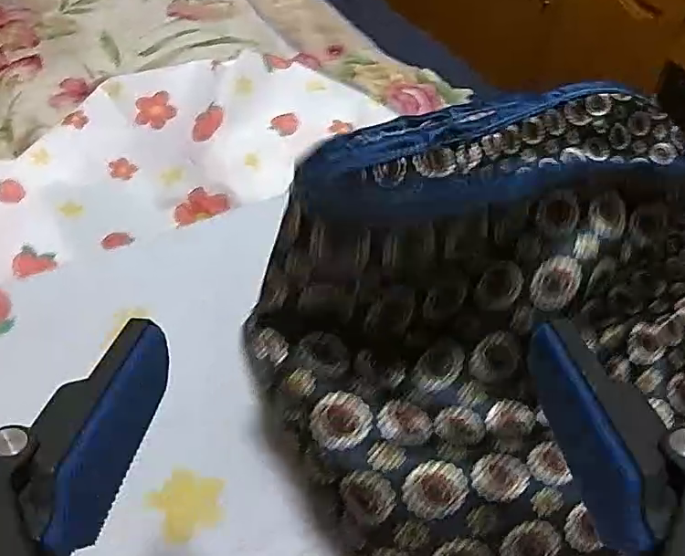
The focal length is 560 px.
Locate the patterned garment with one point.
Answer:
[527,394]

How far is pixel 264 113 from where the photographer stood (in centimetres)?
63.0

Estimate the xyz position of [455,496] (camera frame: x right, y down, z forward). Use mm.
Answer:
(33, 65, 156)

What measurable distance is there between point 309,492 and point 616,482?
0.132 m

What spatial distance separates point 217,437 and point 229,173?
43.4 centimetres

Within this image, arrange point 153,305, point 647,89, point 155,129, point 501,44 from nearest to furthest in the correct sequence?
1. point 153,305
2. point 155,129
3. point 647,89
4. point 501,44

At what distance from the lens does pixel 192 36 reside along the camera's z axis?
890 mm

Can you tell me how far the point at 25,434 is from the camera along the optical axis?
0.075 metres

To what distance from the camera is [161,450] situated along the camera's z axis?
18.6 cm

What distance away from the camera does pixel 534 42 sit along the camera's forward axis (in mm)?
1304

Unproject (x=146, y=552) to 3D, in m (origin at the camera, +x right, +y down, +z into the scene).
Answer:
(-0.063, 0.093, 0.162)

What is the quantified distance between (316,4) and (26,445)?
113.2 centimetres

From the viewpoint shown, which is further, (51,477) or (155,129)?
(155,129)

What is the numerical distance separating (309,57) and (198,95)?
0.314 metres

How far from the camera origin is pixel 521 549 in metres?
0.145

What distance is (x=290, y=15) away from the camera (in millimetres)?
994

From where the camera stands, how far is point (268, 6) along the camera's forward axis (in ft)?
3.324

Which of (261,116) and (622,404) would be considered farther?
(261,116)
